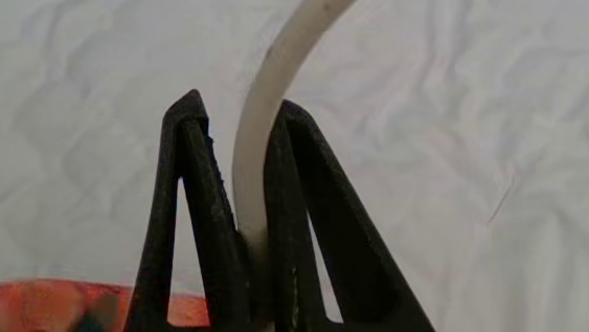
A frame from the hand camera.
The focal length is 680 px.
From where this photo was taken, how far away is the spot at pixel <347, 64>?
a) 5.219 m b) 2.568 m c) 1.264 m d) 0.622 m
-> d
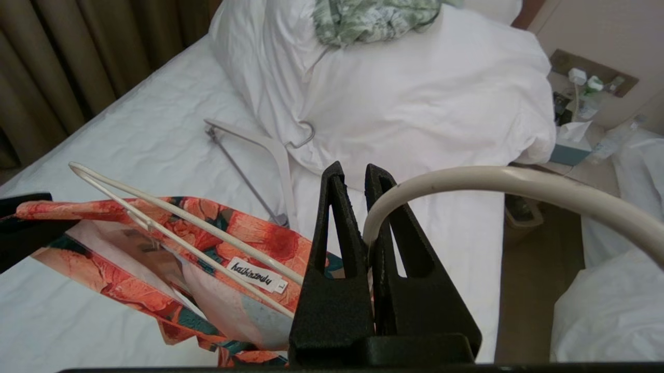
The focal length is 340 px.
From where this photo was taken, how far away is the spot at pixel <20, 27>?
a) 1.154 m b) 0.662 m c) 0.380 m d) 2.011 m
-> a
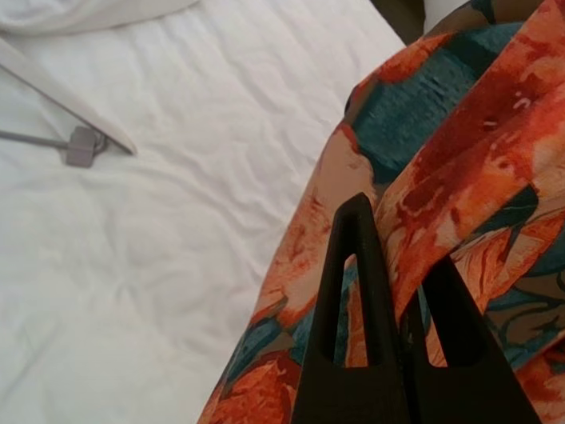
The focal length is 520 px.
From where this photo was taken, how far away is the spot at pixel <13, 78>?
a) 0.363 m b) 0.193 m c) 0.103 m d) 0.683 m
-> d
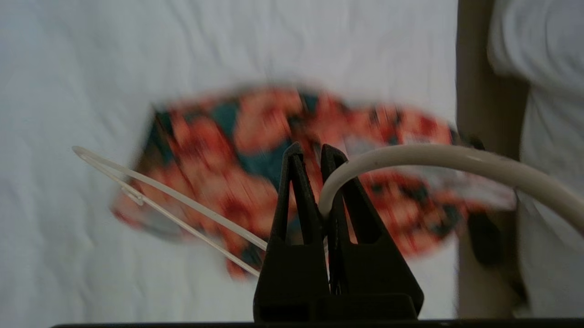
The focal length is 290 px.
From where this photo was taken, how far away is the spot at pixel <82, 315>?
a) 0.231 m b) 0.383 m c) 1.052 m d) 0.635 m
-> b
